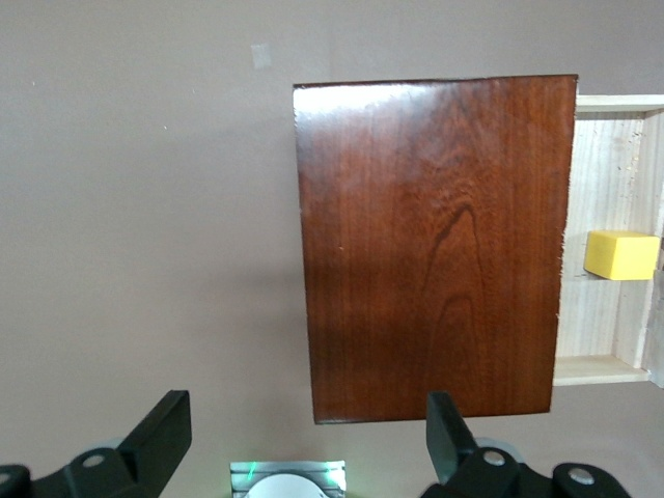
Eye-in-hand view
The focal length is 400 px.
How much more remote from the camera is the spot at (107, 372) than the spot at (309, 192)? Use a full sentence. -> Taking the spot at (309, 192) as the reference, the spot at (107, 372) is farther away by 10.4 inches.
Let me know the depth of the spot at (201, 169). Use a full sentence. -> The distance between the lens and the spot at (201, 169) is 22.7 inches.
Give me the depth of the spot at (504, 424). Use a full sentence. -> From where the picture was taken, the spot at (504, 424) is about 26.4 inches away.
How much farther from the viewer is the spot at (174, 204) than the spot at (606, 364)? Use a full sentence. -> The range offset of the spot at (174, 204) beyond the spot at (606, 364) is 3.6 inches.
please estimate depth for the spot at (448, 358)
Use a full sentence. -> The distance from the camera to the spot at (448, 358) is 16.4 inches.
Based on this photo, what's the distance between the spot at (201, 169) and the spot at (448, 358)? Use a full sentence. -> The real-world distance between the spot at (201, 169) and the spot at (448, 358) is approximately 16.5 inches.
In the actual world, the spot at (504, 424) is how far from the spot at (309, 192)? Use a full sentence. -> From the spot at (504, 424) to the spot at (309, 192) it is 21.5 inches.
